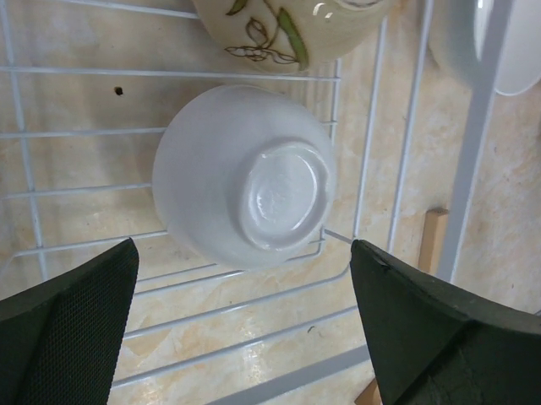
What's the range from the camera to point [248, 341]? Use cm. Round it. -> That's 31 centimetres.
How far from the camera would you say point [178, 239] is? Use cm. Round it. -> Point [178, 239] sits about 19 centimetres away.
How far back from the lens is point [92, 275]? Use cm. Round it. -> It's roughly 10 centimetres from the lens.
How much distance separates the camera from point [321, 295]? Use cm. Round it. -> It's roughly 34 centimetres from the lens.
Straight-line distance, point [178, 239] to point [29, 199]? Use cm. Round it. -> ~9 centimetres
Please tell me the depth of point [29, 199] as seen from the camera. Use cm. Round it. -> It's roughly 19 centimetres from the lens.
